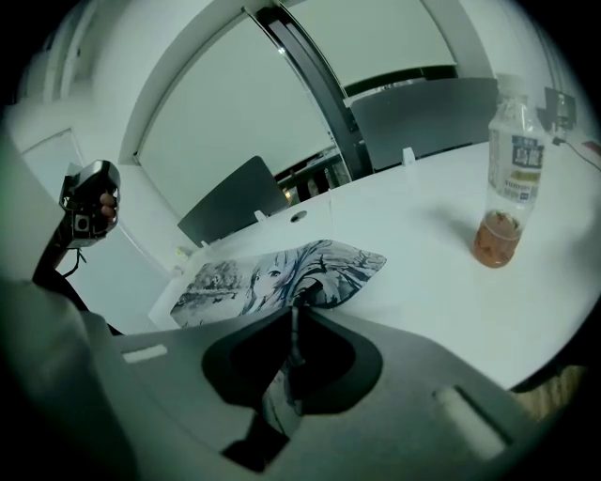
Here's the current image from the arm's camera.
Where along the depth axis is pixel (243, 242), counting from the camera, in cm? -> That's 58.5 centimeters.
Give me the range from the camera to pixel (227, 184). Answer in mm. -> Its depth is about 563 millimeters.
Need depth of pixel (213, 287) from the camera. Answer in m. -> It's roughly 0.431 meters from the lens.
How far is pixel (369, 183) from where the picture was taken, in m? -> That's 0.421 meters.
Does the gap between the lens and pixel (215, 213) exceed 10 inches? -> Yes
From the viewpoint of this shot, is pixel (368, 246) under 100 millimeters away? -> No
